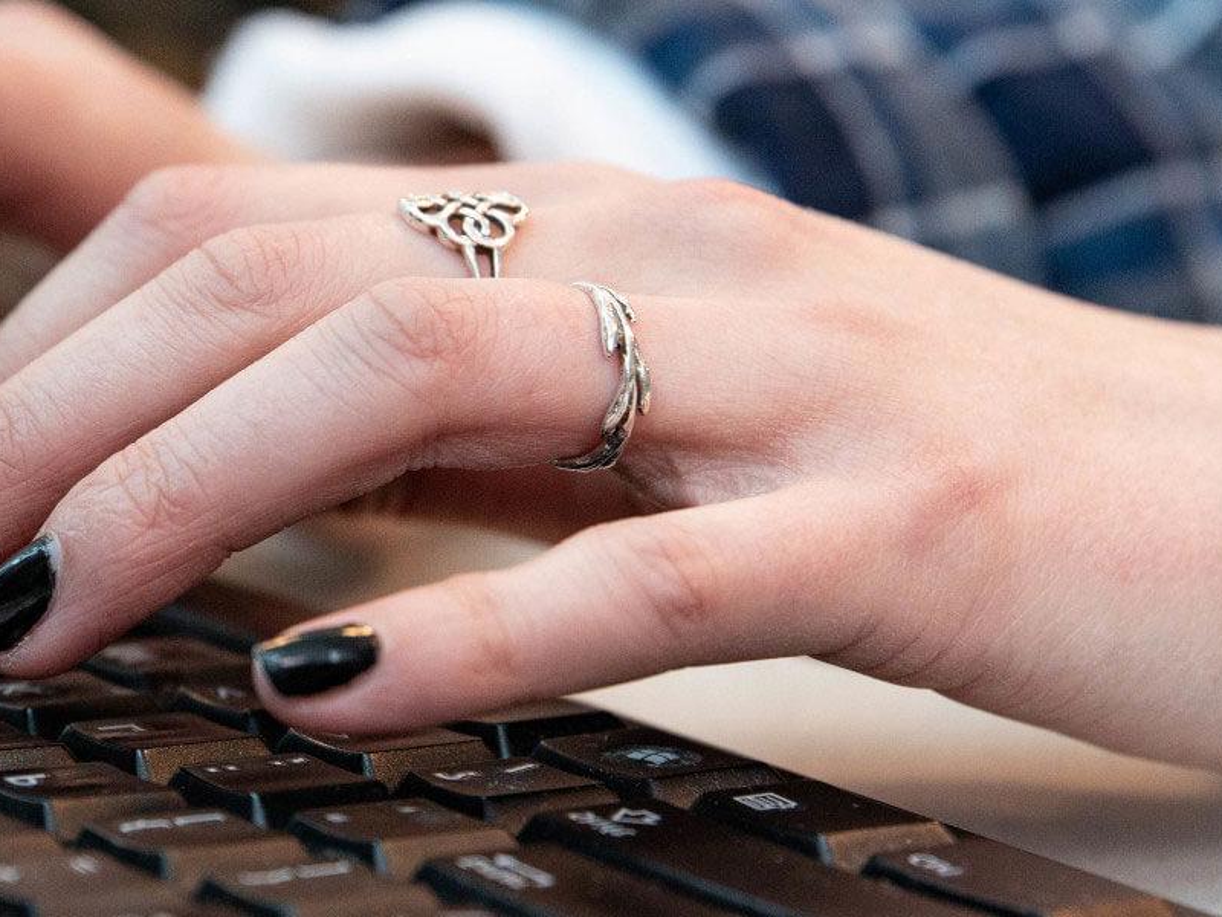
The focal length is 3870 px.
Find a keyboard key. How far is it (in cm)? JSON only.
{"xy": [824, 819], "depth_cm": 39.5}
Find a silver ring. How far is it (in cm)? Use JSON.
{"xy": [625, 379], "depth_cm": 43.1}
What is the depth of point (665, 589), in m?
0.41
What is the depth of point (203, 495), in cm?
43.3
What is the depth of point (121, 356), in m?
0.45
